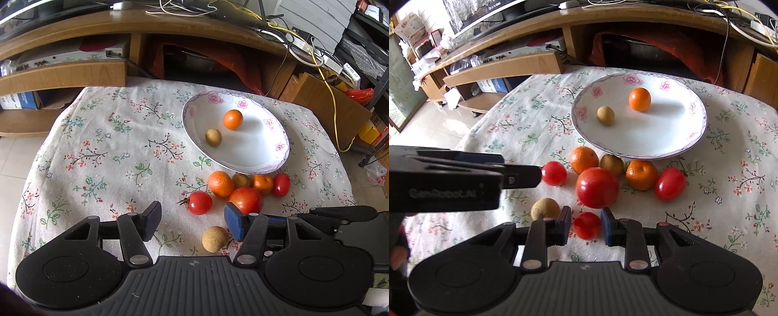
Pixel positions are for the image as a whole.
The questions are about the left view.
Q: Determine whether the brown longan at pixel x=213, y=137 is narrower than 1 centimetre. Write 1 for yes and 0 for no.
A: 0
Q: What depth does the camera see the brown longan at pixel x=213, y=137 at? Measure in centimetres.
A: About 26.3 centimetres.
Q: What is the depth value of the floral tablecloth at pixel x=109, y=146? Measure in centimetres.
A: The camera is 23.9 centimetres from the floral tablecloth at pixel x=109, y=146.
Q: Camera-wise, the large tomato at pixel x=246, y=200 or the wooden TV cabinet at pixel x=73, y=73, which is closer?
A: The large tomato is closer to the camera.
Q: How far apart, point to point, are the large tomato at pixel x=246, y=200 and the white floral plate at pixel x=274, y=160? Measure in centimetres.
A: Straight line: 10.4 centimetres.
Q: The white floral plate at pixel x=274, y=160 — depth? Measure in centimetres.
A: I'd estimate 26.3 centimetres.
